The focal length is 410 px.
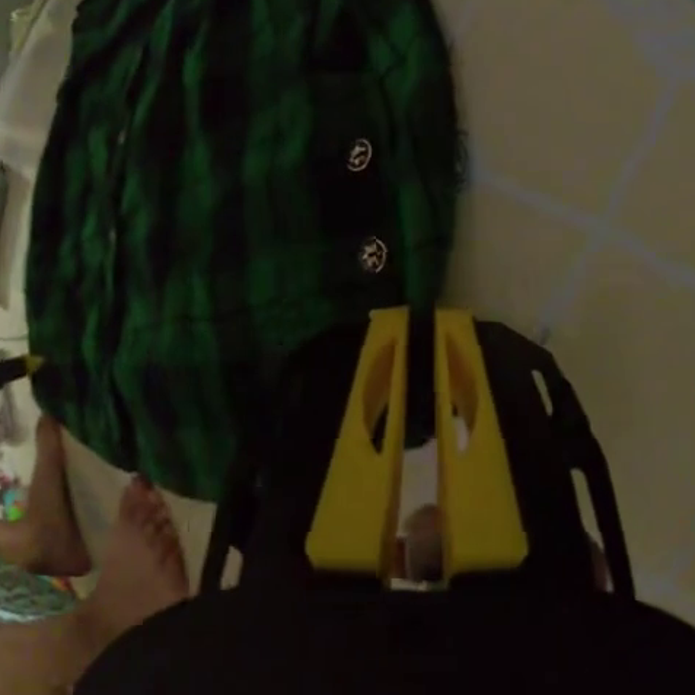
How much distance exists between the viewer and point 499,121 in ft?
0.552

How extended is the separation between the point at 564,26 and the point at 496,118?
0.204 feet

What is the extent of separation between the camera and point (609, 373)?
154 mm

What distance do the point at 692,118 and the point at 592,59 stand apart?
0.182ft

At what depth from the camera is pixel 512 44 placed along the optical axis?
0.159 m

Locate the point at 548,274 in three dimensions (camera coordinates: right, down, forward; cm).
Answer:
(8.8, -3.2, 16.4)

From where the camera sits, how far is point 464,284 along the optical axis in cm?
18.7

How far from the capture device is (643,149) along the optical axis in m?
0.133

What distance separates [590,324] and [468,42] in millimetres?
158

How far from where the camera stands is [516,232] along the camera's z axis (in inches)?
6.71

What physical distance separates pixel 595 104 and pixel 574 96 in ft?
0.034

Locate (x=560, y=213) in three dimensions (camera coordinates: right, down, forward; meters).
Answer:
(0.093, -0.059, 0.158)

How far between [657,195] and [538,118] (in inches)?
2.61

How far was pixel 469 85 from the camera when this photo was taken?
0.174m

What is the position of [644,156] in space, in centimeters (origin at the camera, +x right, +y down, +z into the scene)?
(12.6, -8.2, 13.3)

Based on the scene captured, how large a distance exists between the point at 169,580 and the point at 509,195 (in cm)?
42.9

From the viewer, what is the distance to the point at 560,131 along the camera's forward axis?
0.153 metres

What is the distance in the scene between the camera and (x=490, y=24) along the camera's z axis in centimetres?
16.3
